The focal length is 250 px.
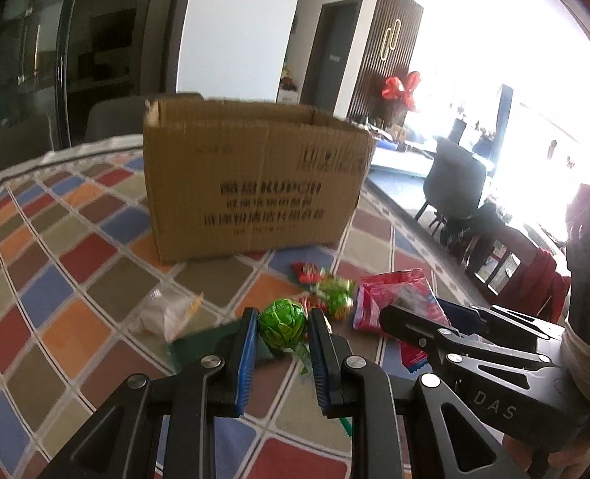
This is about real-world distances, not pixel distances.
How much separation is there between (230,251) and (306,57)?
3695 mm

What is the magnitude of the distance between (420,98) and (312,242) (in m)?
3.168

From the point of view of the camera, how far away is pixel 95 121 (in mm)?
479

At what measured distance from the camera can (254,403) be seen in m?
0.162

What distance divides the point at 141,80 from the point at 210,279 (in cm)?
155.8

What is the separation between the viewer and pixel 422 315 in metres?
0.137

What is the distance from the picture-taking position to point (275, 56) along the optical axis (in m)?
1.163

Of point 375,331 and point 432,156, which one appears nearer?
point 375,331

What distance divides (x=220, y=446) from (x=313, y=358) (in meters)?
0.124

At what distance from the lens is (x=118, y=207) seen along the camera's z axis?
0.303 m

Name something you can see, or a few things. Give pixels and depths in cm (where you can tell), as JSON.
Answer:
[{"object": "green lollipop", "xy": [283, 324], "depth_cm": 11.4}, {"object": "tabletop", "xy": [62, 269]}, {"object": "open cardboard box", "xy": [253, 183], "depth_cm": 22.4}]

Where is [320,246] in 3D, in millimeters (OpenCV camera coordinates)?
(33, 9, 329)

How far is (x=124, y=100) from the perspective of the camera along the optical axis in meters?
0.509

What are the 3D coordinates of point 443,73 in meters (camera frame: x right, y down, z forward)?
(1.961, -2.184, 2.278)

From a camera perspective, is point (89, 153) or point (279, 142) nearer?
point (279, 142)

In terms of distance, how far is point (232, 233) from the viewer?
25.3 cm

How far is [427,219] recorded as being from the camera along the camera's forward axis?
216.2 cm

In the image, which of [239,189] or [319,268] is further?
[319,268]
